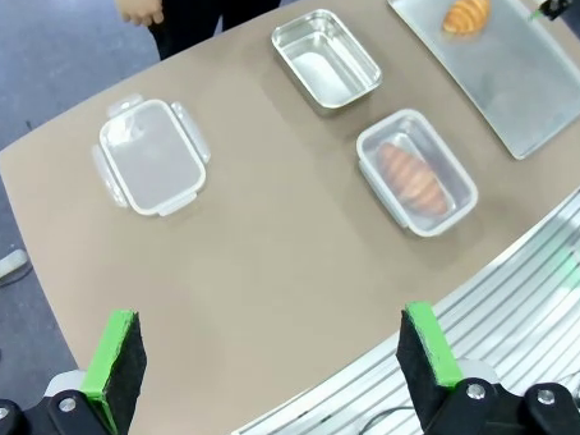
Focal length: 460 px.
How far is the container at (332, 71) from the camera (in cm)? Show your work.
Actual span ≈ 17.7 cm
Opposite edges: (302, 17), (352, 101)
Span in the image = √((352 - 302)² + (101 - 17)²) = 98 px
Distance = focal length · actual span / span in the image = 460 · 17.7 / 98 = 83.1 cm
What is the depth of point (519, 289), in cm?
82.2
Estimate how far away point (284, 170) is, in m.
0.739
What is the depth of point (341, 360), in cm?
64.5
